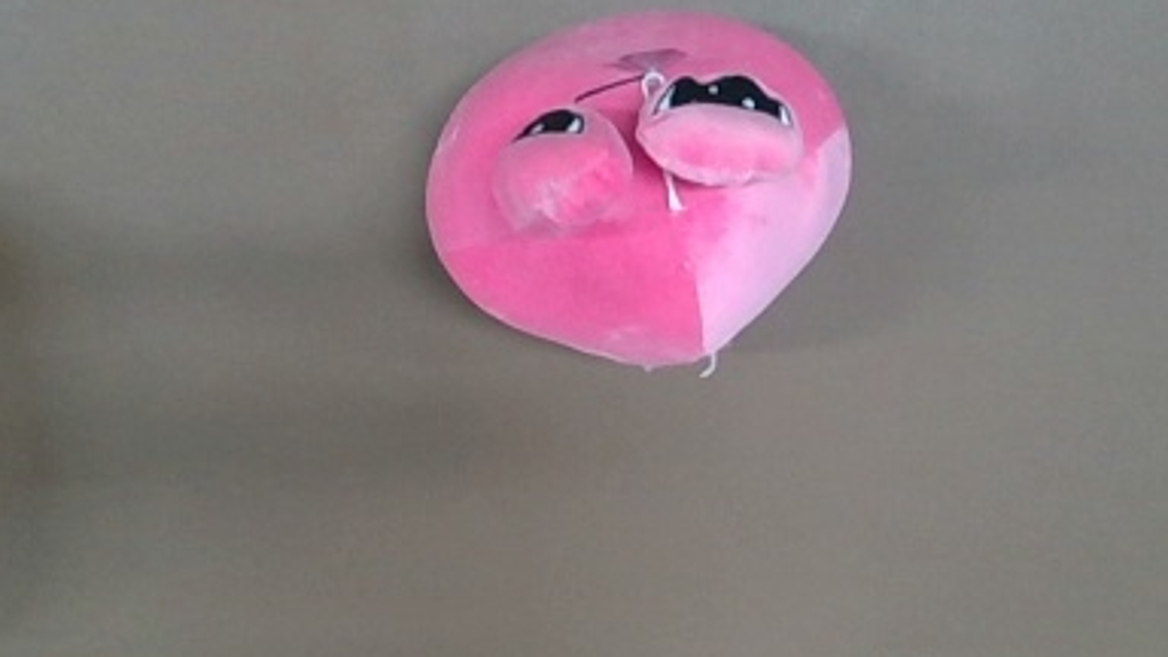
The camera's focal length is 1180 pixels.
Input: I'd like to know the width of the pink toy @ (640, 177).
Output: 16.5cm
